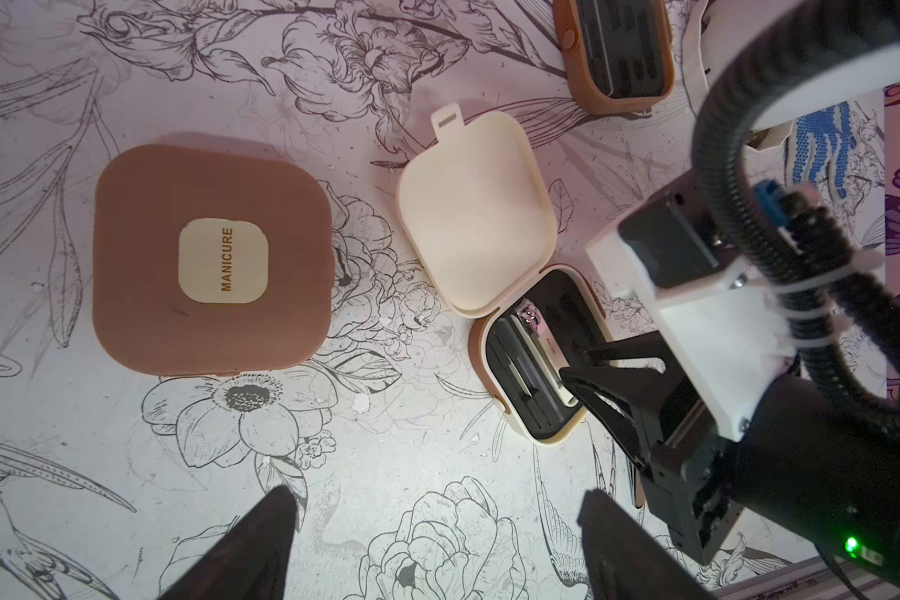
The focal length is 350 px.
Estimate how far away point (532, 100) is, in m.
0.283
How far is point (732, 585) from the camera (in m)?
0.355
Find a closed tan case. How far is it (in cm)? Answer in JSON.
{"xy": [210, 261], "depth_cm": 18.3}
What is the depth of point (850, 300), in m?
0.101
